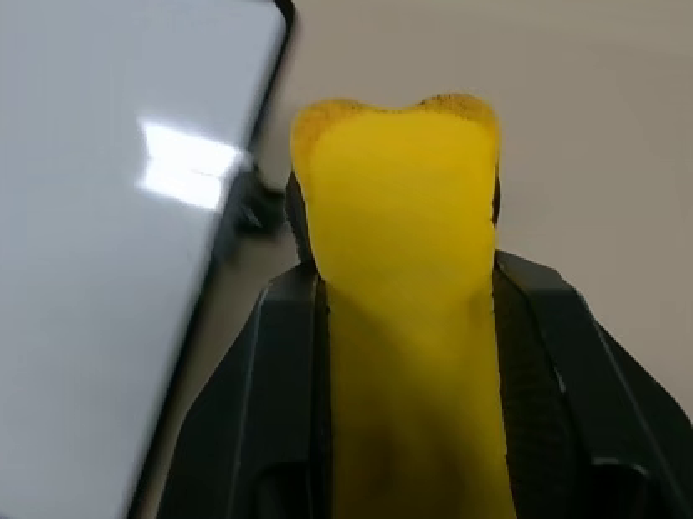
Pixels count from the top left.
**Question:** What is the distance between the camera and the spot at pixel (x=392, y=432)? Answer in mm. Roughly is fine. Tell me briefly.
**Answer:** About 89 millimeters.

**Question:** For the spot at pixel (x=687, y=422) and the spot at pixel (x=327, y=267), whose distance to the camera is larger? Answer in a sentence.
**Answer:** The spot at pixel (x=327, y=267) sits farther back.

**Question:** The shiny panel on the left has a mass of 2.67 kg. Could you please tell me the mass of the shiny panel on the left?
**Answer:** 2.67 kg

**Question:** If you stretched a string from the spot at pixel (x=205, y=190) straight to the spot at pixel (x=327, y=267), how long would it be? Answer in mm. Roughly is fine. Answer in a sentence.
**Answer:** It comes to 144 millimeters.

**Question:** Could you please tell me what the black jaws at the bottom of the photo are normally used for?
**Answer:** Gripping and holding objects

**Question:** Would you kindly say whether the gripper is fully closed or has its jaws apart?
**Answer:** Jaws apart, with something yellow between them

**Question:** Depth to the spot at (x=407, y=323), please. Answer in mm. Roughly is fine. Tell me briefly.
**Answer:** About 89 millimeters.

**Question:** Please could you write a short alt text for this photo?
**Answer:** A yellow piece sits between black gripper jaws beside a shiny white panel with a dark edge.

